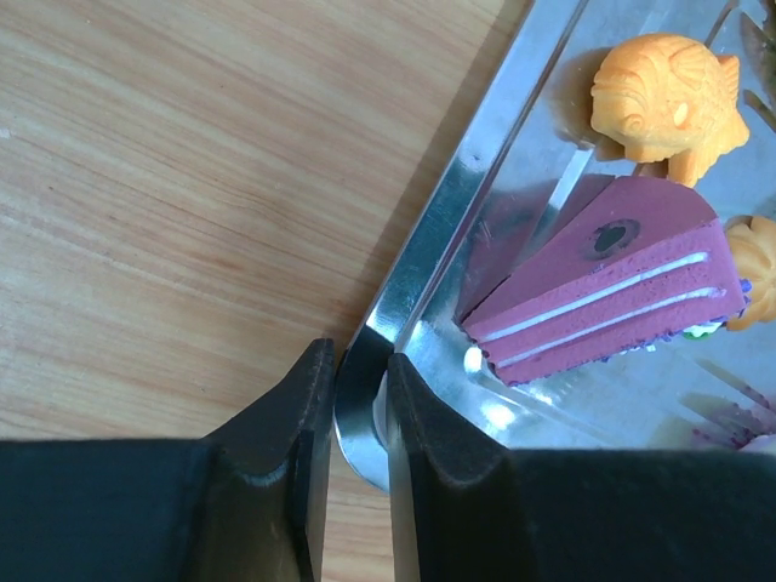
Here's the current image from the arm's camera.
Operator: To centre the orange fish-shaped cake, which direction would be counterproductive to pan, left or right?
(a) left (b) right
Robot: (a) left
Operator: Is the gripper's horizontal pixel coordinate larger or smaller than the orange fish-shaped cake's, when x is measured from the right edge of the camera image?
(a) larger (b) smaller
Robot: (a) larger
